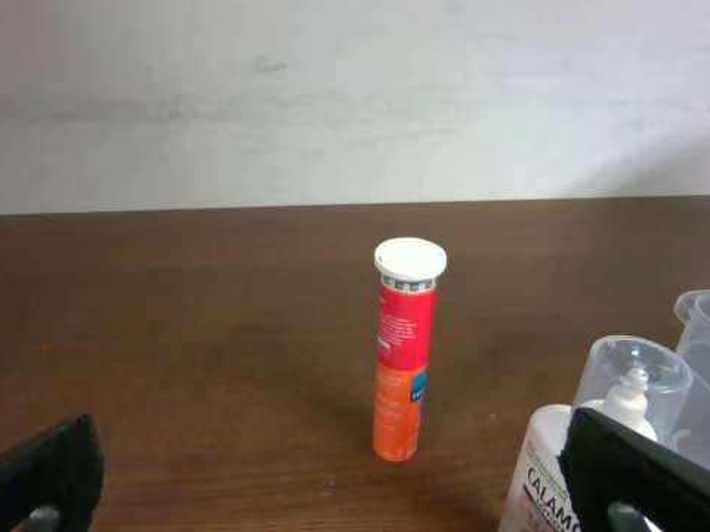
pixel 305,430 depth (from camera) (meters):
0.31
closer to camera (pixel 147,444 vs pixel 8,189):
pixel 147,444
d_depth(pixel 595,118, pixel 278,364) (meters):
0.24
